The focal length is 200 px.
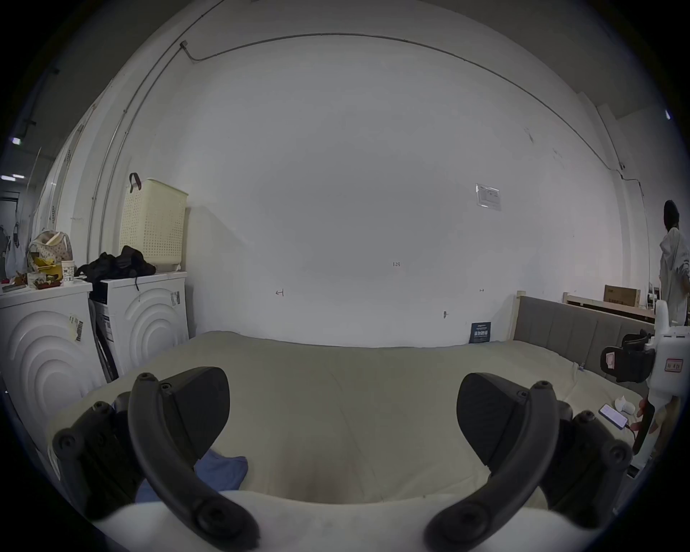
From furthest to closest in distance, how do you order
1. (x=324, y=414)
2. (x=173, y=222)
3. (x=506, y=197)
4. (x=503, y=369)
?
(x=506, y=197) → (x=173, y=222) → (x=503, y=369) → (x=324, y=414)

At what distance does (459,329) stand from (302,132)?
1595 mm

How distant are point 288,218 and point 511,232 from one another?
1505 mm

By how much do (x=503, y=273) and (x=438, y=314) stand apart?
1.918 ft

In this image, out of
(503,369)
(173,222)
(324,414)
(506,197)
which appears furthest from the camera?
(506,197)

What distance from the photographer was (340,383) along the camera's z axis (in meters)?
0.69

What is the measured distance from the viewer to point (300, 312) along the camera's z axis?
1.12 meters

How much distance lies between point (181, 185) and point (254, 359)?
131.4 centimetres

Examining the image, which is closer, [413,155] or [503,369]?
[503,369]

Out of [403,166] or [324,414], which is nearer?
[324,414]

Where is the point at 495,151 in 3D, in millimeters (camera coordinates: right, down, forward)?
(1128, -940, 1062)

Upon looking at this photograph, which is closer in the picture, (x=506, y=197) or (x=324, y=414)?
(x=324, y=414)

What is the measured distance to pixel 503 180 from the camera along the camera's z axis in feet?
3.56

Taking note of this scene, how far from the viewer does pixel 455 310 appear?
1.13m

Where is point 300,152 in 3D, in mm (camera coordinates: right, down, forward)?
(-271, -754, 1065)

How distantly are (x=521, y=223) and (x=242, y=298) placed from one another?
6.540 ft

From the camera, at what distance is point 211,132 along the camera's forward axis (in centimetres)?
104.3

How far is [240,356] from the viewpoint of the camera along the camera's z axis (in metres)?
0.80

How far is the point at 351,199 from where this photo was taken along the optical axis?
108.7cm

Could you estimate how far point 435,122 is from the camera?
1.05 meters

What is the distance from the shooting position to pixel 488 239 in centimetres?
111.4

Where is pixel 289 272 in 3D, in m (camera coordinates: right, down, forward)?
(-0.313, -0.024, 1.105)

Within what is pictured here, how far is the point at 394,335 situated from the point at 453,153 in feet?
4.06
